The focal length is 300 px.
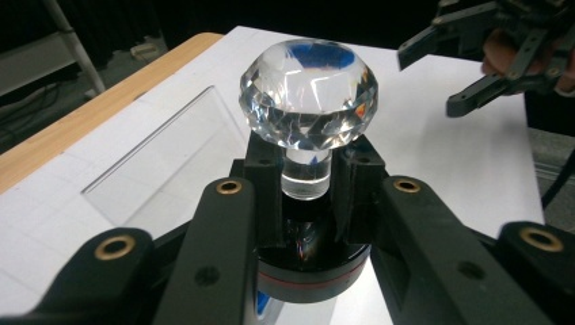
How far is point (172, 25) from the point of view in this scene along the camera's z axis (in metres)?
1.26

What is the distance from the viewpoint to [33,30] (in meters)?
1.34

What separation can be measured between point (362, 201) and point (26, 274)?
0.965ft

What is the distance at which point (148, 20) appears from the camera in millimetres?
2054

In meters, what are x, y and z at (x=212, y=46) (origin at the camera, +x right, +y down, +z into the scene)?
(-0.139, -0.214, 0.538)

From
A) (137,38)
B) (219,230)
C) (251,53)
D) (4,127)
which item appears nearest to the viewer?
(219,230)

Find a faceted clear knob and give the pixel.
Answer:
(305,91)

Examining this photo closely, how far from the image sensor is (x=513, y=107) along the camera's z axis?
0.38 meters

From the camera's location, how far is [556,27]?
223 millimetres

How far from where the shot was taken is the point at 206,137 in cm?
26.8

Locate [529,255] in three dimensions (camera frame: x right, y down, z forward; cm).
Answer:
(4.8, 1.8, 5.8)

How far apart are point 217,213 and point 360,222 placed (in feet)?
0.15

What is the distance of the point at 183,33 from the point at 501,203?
4.277ft

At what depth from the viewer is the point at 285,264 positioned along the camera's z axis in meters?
0.09

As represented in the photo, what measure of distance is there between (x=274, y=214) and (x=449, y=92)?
413 mm

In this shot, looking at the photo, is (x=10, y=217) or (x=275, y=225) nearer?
(x=275, y=225)

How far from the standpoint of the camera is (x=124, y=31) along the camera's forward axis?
6.304 ft
